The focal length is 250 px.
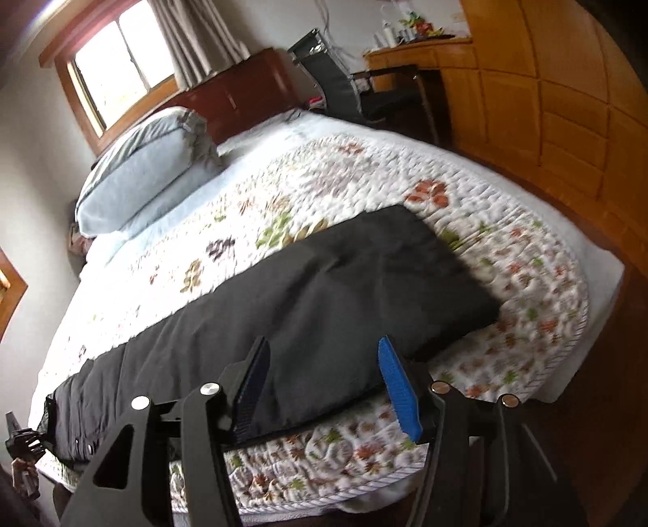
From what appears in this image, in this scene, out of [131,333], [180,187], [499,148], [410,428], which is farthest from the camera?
[499,148]

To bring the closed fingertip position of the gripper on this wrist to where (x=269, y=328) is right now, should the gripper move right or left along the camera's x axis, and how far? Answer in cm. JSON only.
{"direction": "left", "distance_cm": 5.0}

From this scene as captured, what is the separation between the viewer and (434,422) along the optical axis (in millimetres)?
60

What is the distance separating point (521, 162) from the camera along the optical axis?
0.918 meters

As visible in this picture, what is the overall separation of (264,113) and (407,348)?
2.009 metres

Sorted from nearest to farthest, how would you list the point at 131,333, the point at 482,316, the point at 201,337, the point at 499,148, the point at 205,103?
the point at 482,316
the point at 201,337
the point at 131,333
the point at 499,148
the point at 205,103

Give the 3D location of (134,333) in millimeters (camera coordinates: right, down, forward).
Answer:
(-396, 120, 403)

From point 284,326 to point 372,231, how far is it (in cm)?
12.7

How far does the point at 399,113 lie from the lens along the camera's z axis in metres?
1.120

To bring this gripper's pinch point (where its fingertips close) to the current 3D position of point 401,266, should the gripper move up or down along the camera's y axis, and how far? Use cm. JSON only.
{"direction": "up", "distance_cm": 4.4}

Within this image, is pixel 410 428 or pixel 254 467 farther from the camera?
pixel 254 467

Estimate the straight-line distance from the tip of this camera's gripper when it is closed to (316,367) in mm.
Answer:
60

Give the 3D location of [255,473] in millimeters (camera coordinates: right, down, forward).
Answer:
(-62, 181, 168)

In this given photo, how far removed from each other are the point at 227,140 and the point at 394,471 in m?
2.016

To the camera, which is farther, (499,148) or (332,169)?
(499,148)

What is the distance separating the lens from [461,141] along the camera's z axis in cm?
126.0

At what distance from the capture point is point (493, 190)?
10.89 inches

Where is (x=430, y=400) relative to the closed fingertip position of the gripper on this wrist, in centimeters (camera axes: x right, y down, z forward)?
(3.4, 0.4, -6.0)

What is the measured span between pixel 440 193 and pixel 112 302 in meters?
0.914

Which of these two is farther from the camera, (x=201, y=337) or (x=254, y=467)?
(x=201, y=337)

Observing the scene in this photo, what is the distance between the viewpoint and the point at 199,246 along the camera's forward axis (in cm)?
50.1

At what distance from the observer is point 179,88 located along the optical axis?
129.6 centimetres

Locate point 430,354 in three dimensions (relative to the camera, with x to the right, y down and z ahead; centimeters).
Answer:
(7.9, 5.8, 16.5)

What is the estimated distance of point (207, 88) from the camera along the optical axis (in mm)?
1362

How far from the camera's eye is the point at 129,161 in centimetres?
77.5

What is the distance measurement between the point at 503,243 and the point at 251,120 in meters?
1.959

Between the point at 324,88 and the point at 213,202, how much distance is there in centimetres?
114.9
